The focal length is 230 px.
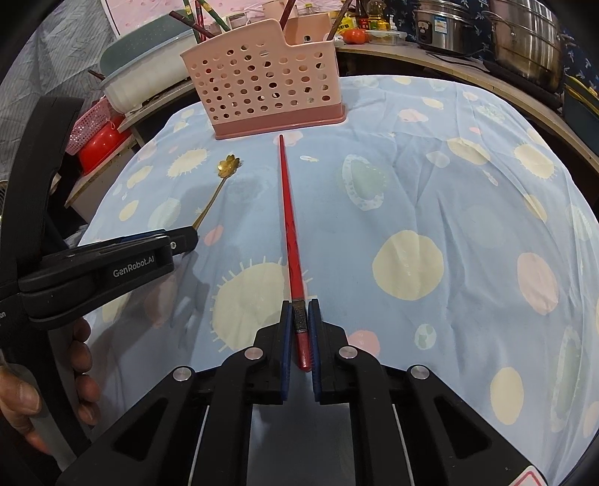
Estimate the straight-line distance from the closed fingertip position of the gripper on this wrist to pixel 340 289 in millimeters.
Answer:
26

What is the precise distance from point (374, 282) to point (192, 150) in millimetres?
304

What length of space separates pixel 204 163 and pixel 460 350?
30.6cm

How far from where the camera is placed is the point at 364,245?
0.146 metres

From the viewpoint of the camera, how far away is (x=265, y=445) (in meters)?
0.087

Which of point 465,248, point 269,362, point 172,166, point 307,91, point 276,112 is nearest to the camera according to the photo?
point 269,362

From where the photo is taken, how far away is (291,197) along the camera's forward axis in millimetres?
184

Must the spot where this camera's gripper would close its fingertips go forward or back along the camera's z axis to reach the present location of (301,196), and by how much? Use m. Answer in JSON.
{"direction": "forward", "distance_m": 0.053}

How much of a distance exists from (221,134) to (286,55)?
0.149m

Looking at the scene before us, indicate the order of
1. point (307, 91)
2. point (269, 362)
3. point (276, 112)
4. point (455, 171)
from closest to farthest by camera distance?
point (269, 362), point (455, 171), point (307, 91), point (276, 112)

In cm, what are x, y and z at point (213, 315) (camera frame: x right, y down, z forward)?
(-5.6, 4.1, 13.7)

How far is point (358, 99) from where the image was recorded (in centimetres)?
28.2

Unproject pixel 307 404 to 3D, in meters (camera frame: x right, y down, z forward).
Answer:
(0.003, 0.077, 0.099)

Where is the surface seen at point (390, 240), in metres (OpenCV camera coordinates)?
(0.058, -0.007, 0.144)

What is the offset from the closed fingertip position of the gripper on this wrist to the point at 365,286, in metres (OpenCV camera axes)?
(0.036, -0.016, 0.001)

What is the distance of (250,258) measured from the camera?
0.515ft

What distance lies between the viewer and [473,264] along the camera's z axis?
11.9 cm

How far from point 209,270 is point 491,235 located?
207mm

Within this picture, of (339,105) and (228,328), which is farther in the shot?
(339,105)

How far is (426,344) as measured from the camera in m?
0.103

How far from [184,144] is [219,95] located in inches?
4.60

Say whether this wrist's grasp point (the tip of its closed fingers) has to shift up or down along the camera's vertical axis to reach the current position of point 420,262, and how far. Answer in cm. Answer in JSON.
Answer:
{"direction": "up", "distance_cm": 3.0}

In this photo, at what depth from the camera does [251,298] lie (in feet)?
0.458

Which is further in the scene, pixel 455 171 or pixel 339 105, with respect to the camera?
pixel 339 105

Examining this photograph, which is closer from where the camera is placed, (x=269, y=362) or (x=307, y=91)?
(x=269, y=362)

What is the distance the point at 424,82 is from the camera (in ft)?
0.942

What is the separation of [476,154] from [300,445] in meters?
0.282
